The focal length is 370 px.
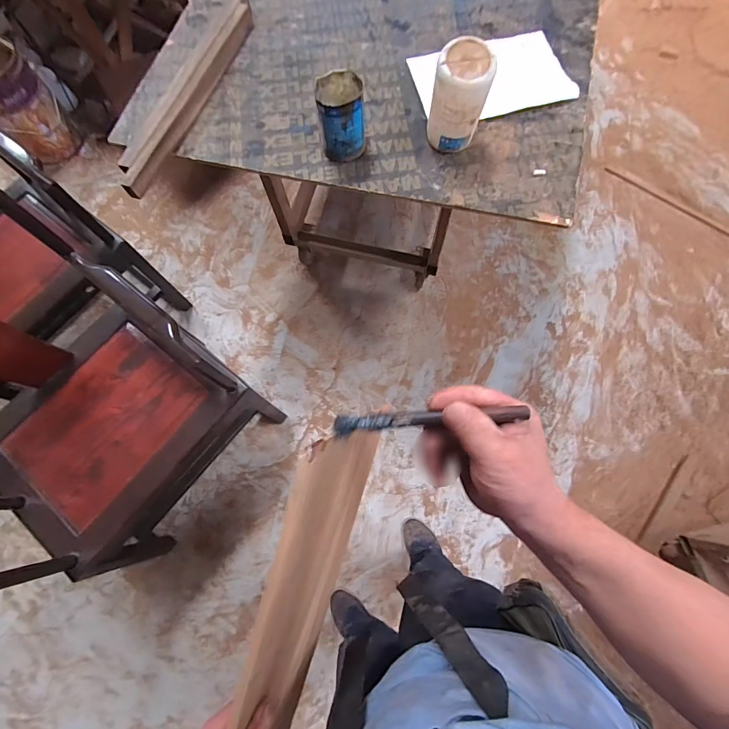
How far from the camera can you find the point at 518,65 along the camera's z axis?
2.467 ft

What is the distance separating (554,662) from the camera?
401 millimetres

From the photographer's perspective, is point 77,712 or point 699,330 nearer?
point 77,712

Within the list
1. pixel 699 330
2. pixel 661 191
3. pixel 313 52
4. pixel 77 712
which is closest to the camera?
pixel 313 52

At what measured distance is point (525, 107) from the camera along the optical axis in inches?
27.78

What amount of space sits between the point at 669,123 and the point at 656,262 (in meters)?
0.644

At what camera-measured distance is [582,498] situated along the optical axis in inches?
48.51

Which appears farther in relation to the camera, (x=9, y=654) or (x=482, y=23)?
(x=9, y=654)

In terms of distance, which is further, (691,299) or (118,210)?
(118,210)

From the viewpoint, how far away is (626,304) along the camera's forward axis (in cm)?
140.8

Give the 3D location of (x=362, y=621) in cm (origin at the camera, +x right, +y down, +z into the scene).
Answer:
(-0.6, 77.3, 111.7)

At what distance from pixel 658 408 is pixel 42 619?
2135 mm

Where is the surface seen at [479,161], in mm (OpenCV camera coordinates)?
(213, -377, 691)

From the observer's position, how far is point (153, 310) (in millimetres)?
786

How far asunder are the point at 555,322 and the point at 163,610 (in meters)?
1.657

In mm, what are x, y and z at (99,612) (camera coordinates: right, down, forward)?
(-829, 776, 1161)

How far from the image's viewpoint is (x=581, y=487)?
1.238 m

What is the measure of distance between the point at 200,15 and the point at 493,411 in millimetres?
1115

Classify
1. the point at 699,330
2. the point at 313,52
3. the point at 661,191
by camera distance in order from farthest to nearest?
the point at 661,191 > the point at 699,330 > the point at 313,52

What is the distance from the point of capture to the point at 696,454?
125.2cm

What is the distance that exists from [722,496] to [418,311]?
119.2 centimetres

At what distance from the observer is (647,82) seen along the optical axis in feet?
5.307

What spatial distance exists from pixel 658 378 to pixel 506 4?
1.233m
